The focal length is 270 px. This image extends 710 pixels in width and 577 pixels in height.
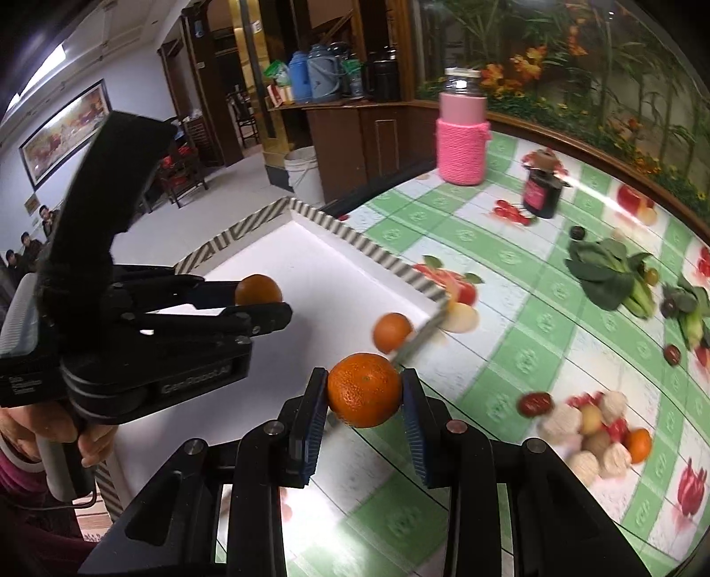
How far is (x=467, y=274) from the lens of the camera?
0.258 m

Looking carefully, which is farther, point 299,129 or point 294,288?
point 299,129

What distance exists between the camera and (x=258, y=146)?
11.034ft

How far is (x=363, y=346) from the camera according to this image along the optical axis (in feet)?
0.695

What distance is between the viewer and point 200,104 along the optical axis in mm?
2312

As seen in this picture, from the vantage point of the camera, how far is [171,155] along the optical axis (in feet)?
6.535

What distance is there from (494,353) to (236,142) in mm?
4043

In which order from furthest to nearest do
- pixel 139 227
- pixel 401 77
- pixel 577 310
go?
1. pixel 139 227
2. pixel 401 77
3. pixel 577 310

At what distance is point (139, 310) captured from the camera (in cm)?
12.2

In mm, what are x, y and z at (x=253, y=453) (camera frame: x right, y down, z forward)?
(-30, 40, 62)

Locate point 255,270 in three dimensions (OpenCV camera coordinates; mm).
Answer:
(-113, -38, 273)

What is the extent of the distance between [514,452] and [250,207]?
2.334 meters

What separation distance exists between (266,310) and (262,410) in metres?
0.081

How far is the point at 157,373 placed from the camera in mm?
70

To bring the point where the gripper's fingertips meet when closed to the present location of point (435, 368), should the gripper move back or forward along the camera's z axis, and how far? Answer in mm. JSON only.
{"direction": "forward", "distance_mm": 71}

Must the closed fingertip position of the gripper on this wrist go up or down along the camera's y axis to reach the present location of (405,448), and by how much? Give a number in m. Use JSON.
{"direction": "down", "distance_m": 0.059}

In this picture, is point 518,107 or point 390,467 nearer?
point 390,467

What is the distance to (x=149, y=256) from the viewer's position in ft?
5.973

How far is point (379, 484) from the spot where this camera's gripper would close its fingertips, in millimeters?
82

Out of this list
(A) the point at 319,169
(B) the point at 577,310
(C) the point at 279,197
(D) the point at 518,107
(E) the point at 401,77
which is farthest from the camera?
(C) the point at 279,197

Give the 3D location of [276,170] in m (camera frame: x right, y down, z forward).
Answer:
(-0.738, -1.158, 2.043)

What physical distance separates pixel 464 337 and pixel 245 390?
182 millimetres

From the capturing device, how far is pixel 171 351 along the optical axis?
0.084m

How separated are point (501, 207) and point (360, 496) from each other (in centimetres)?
37.9

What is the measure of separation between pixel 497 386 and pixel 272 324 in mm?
167

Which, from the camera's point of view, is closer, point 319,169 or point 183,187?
point 319,169

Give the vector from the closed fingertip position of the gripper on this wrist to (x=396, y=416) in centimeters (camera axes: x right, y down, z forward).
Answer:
(2.2, 4.1, 5.0)
